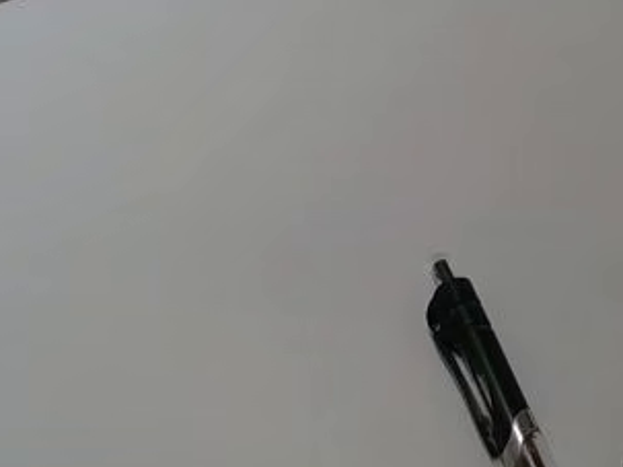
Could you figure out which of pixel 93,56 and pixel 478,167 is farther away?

Pixel 93,56

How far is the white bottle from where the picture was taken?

Not found

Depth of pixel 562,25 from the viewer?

27.6 cm

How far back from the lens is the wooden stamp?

No wooden stamp in view

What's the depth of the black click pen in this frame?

20.2 cm

